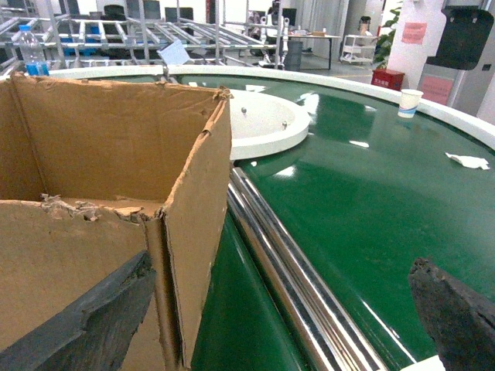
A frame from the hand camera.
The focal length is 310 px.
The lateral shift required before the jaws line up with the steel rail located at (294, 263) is 4 cm to the right.
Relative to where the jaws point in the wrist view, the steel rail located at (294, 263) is 23 cm down.
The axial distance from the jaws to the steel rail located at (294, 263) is 25 cm.
